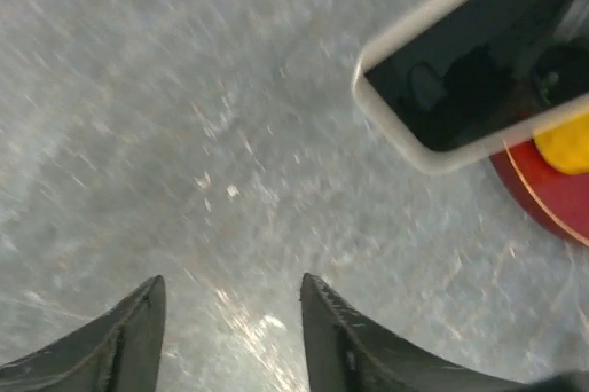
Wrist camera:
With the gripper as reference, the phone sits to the right.
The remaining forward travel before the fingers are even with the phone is 9.2 centimeters.
